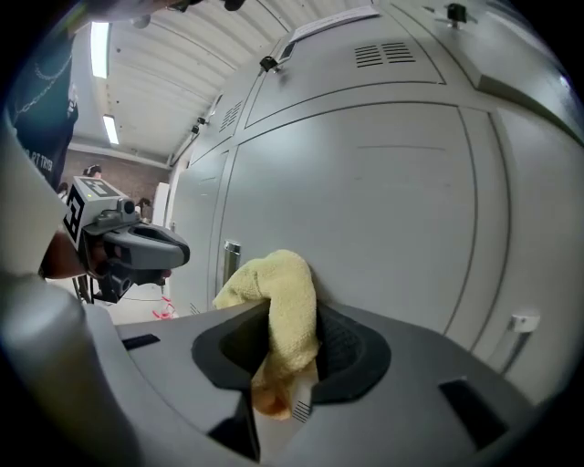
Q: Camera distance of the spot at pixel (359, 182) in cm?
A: The camera is 9.0 cm from the spot at pixel (359, 182).
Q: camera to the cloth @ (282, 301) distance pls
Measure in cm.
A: Estimated at 9.0 cm.
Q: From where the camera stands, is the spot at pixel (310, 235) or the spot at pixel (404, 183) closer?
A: Should be the spot at pixel (404, 183).
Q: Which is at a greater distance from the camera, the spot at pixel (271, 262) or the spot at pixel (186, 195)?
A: The spot at pixel (186, 195) sits farther back.
